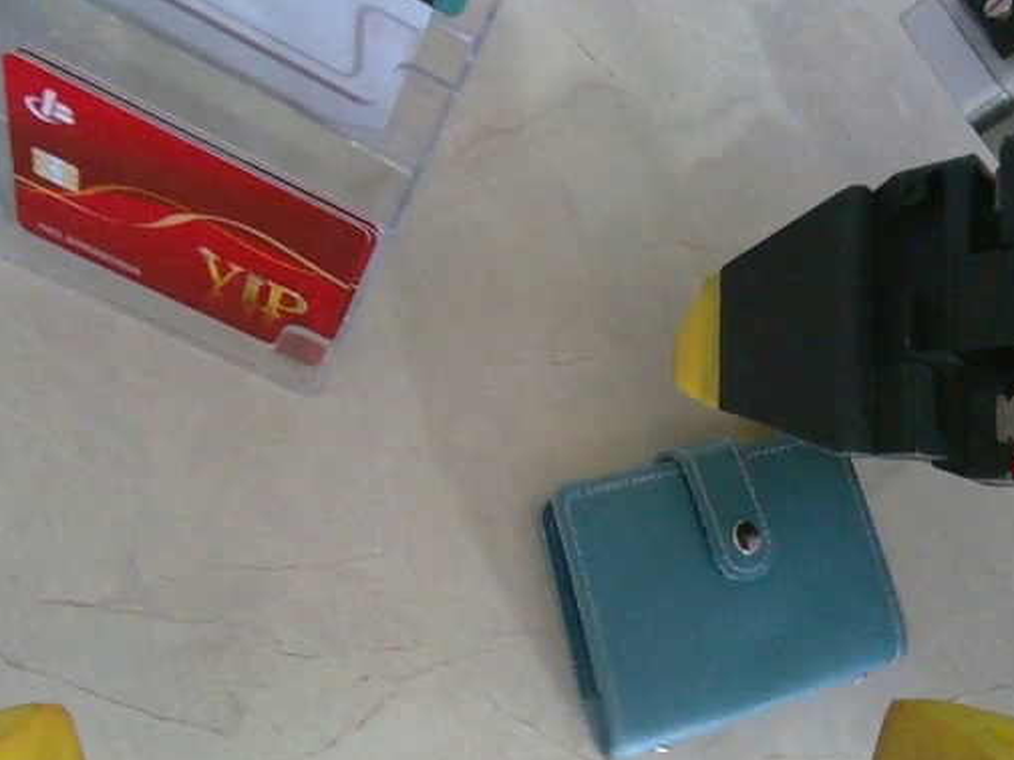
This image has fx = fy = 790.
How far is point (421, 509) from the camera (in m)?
0.226
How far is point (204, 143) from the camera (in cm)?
17.3
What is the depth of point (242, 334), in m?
0.217
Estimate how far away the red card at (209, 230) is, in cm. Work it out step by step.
True size: about 8.6 cm
Edges: (10, 131), (350, 301)
Size in the image = sqrt((350 - 10)^2 + (301 - 131)^2) = 380 px
Depth = focal length * true size / size in the image = 790 * 8.6 / 380 = 17.9 cm
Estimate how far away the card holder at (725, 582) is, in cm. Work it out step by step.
True size: about 7.8 cm
Edges: (674, 451), (760, 711)
Size in the image = sqrt((760 - 674)^2 + (711 - 451)^2) = 274 px
Depth = focal length * true size / size in the image = 790 * 7.8 / 274 = 22.5 cm
